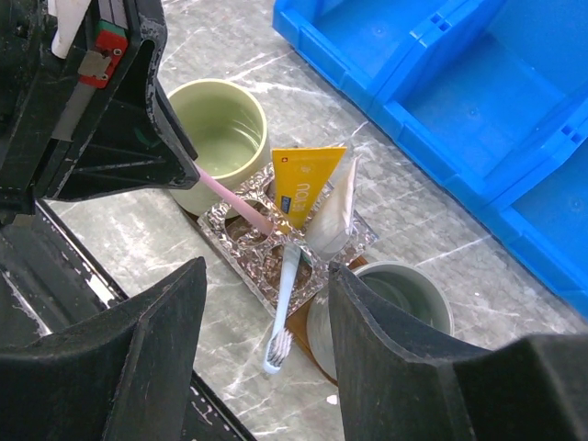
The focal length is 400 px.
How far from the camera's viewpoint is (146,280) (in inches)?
15.19

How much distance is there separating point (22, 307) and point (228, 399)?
8.31 inches

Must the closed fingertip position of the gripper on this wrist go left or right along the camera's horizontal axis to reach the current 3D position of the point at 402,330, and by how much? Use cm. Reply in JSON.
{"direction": "right", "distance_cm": 3.3}

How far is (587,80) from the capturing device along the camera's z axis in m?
0.463

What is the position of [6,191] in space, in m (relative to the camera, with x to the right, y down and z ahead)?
(-0.108, -0.011, 0.145)

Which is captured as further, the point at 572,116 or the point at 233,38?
the point at 233,38

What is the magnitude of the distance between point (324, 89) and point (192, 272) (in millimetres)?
389

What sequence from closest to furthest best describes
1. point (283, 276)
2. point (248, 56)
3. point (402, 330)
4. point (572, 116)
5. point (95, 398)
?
point (95, 398), point (402, 330), point (283, 276), point (572, 116), point (248, 56)

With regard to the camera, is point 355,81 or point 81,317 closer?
point 81,317

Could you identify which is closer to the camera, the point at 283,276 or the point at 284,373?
the point at 283,276

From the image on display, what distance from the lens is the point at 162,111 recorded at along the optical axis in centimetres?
17.6

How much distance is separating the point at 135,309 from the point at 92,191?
115 mm

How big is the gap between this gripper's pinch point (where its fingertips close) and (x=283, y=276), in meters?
0.145

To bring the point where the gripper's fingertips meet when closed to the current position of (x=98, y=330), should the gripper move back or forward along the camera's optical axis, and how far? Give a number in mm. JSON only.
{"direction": "back", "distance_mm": 68}

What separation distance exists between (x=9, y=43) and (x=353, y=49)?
43.1 centimetres

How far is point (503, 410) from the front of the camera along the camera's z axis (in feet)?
0.120

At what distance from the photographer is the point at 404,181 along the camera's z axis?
44.4cm

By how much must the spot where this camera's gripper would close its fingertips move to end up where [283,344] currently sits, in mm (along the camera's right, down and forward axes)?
(5, 48, 62)

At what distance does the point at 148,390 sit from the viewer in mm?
84

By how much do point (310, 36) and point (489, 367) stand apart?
1.440 feet

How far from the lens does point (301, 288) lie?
0.960 ft

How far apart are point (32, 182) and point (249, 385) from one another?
0.910 feet

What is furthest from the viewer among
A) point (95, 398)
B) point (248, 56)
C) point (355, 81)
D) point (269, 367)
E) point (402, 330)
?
point (248, 56)

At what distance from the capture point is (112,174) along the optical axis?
0.628 feet

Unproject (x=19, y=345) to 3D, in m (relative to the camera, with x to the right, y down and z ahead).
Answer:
(-0.251, 0.115, 0.353)

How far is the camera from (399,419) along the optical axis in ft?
0.193

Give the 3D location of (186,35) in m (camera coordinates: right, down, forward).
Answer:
(-0.131, -0.223, 0.473)
